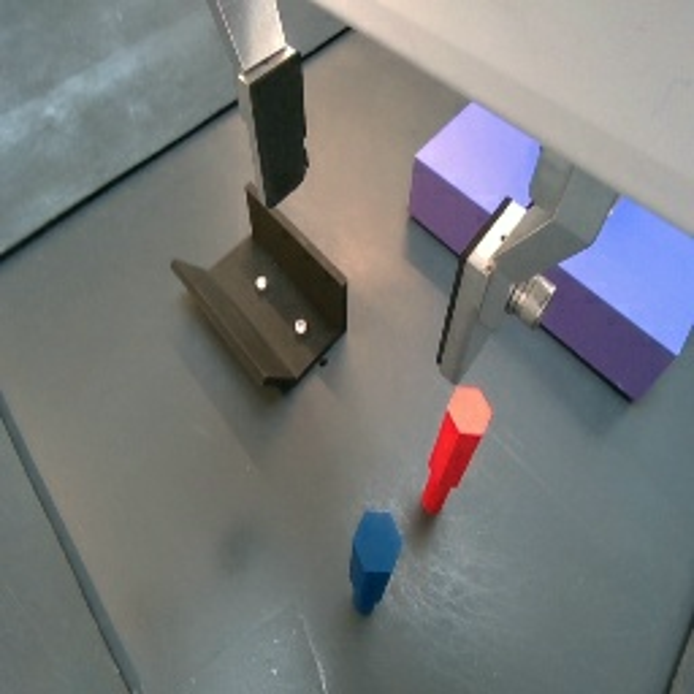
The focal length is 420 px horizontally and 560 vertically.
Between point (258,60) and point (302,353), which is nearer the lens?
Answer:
point (258,60)
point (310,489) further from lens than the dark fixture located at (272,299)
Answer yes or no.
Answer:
no
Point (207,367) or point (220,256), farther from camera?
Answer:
point (220,256)
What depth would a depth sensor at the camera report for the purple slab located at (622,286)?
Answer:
31 cm
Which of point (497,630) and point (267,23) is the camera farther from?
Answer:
point (497,630)
